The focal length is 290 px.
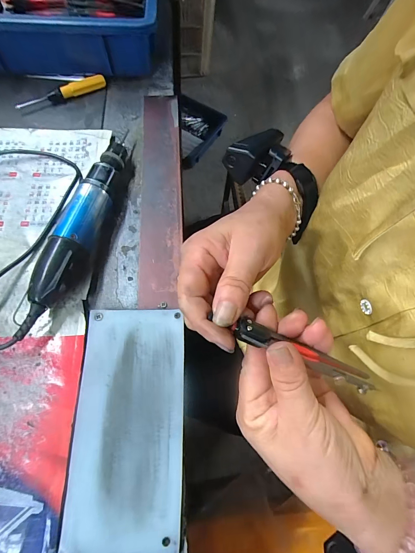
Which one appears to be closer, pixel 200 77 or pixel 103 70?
pixel 103 70

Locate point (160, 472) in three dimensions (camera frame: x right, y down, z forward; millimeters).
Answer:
(-39, 164, 241)

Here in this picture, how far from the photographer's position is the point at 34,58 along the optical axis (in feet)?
1.332

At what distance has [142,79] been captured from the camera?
0.435 meters

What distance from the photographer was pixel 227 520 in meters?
0.525

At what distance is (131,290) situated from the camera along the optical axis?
0.309 meters

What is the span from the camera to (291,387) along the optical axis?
0.178 m

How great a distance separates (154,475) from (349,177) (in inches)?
11.13

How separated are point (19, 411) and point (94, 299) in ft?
0.389

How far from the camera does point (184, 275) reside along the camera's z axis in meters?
0.194

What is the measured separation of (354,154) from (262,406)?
0.629ft

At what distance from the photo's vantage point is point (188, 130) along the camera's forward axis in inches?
48.15

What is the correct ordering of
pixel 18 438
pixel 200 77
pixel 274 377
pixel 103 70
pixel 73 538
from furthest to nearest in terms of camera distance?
pixel 200 77 → pixel 103 70 → pixel 18 438 → pixel 73 538 → pixel 274 377

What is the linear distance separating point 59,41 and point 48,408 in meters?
0.446

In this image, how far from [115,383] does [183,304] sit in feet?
0.419

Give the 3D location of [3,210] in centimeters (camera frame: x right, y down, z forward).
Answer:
(-24.2, -7.9, 34.1)

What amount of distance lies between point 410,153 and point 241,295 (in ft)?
0.450

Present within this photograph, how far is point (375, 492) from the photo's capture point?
171 mm

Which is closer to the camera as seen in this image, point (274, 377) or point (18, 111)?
point (274, 377)

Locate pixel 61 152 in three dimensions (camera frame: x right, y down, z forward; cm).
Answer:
(-19.1, -16.2, 37.6)

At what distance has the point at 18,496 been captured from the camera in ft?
0.773

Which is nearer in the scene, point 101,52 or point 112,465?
point 112,465

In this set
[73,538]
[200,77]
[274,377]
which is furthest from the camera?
[200,77]
